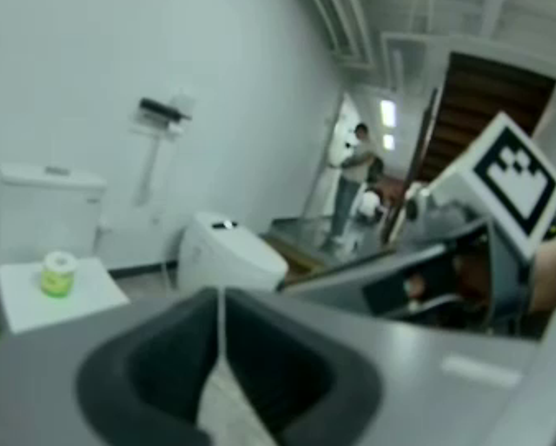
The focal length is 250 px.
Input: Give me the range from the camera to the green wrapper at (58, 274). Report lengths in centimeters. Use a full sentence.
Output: The green wrapper at (58, 274) has a depth from the camera of 52.4 cm.
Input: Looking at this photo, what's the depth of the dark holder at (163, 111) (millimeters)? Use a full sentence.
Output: The z-distance from the camera to the dark holder at (163, 111) is 1060 mm.
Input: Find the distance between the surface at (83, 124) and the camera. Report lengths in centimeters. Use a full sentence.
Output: Along the camera's viewing axis, the surface at (83, 124) is 81.2 cm out.
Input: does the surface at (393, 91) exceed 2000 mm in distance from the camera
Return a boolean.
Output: true
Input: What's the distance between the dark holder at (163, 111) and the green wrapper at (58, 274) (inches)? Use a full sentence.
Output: The direct distance between the dark holder at (163, 111) and the green wrapper at (58, 274) works out to 35.6 in.
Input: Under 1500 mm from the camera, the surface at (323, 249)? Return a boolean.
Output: false
